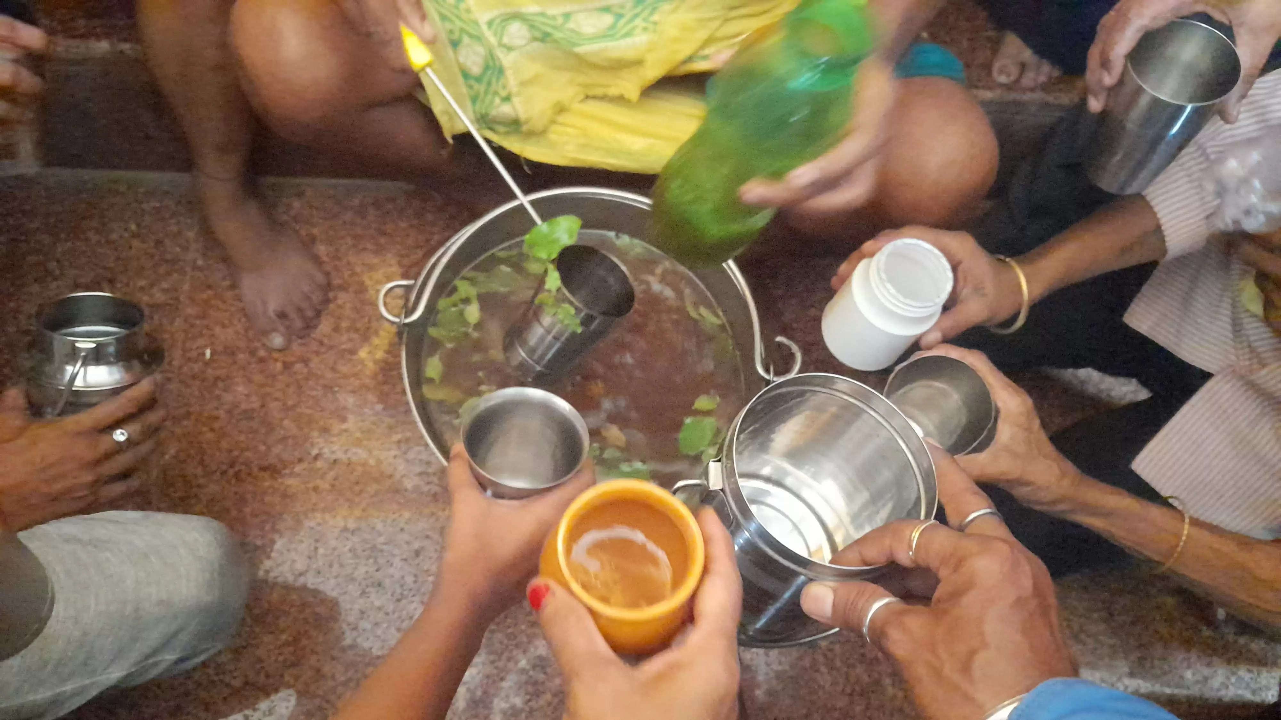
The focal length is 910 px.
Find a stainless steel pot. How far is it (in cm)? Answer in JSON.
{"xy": [517, 226], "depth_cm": 76.9}
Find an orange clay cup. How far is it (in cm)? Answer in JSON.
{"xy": [669, 540], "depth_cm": 45.9}
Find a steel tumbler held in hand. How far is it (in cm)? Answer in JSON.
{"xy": [1161, 103], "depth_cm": 60.2}
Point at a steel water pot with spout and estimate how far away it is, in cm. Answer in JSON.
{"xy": [811, 493], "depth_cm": 66.2}
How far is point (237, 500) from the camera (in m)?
0.72
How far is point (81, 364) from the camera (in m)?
0.61
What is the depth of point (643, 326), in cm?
79.6
